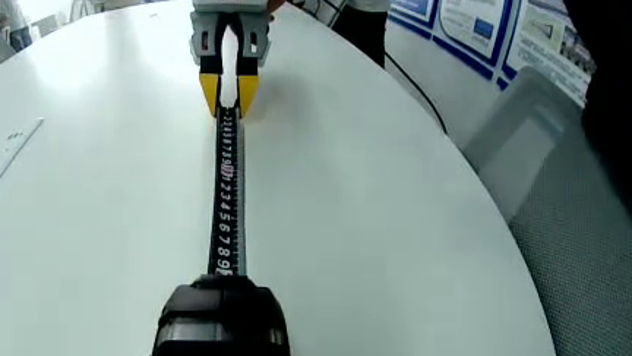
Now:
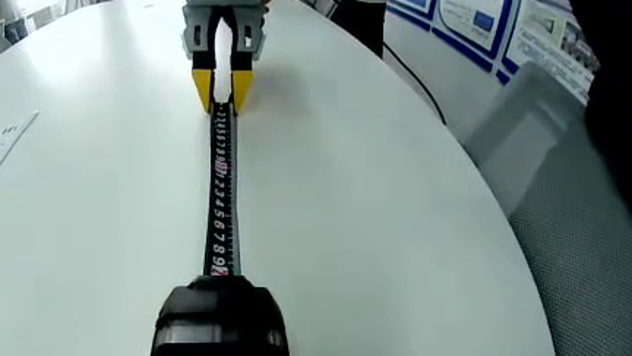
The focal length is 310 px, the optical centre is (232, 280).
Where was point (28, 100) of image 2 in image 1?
[33, 106]
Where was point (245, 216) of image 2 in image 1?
[249, 218]
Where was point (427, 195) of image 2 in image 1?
[427, 200]
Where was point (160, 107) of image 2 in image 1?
[164, 115]
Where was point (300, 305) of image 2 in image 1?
[301, 307]
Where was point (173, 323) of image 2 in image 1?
[175, 320]
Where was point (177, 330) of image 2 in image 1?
[180, 328]
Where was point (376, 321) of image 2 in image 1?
[377, 323]
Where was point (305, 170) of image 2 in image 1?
[306, 176]
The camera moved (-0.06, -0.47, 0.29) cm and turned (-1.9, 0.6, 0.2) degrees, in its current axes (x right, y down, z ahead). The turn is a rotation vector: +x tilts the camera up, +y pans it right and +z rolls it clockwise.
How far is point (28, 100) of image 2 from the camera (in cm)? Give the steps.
Same point in image 1: (33, 106)
Lens distortion: too large to triangulate
Depth by eye ≈ 35.2 cm
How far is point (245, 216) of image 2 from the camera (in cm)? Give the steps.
Same point in image 1: (249, 218)
Lens distortion: small
With the camera's turn undone = (249, 218) rotated by (1.9, -0.6, -0.2) degrees = (246, 207)
Shift in y = 207 − 216 = -9 px, too small to triangulate
Depth by eye ≈ 21.7 cm
